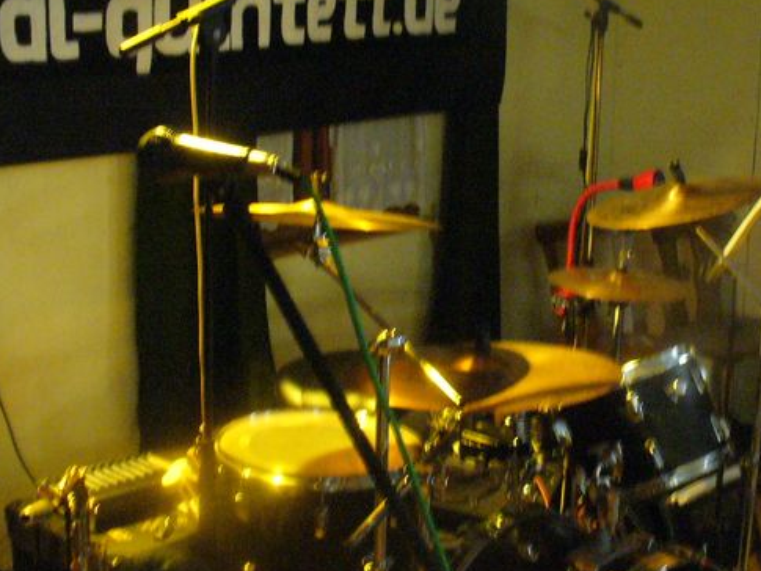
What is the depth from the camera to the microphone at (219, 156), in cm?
162.0
